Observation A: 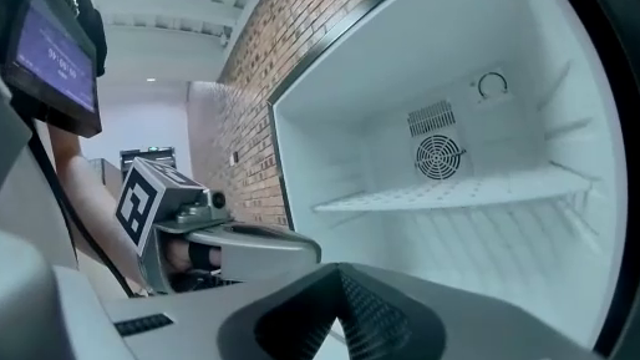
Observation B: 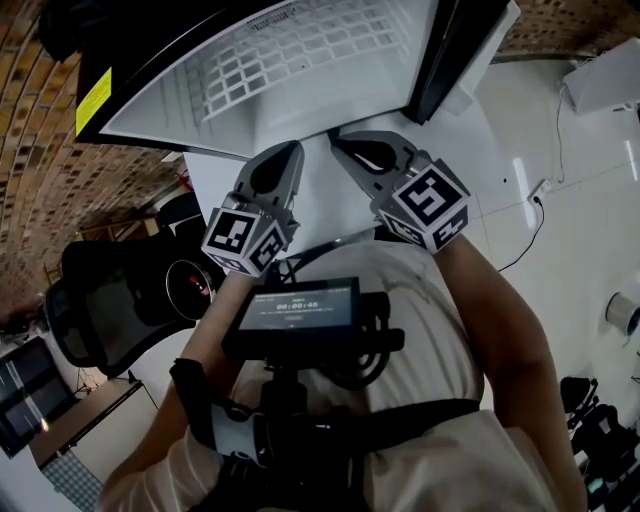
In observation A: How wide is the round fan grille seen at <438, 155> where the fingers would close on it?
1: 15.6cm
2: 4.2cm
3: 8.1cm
3: 8.1cm
